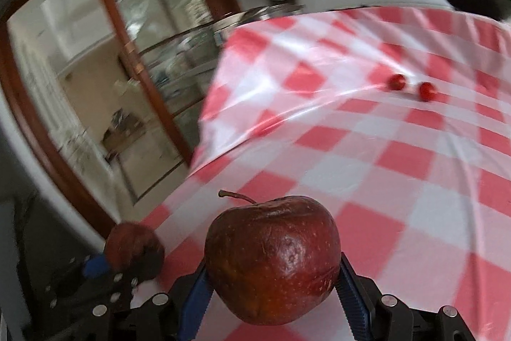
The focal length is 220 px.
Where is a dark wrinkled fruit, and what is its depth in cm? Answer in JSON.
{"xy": [273, 255], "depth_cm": 7.8}
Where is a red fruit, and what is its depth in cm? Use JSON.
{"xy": [428, 91], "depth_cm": 26.1}
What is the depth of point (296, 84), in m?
0.324
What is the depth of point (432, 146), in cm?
20.2
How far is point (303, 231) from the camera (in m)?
0.083
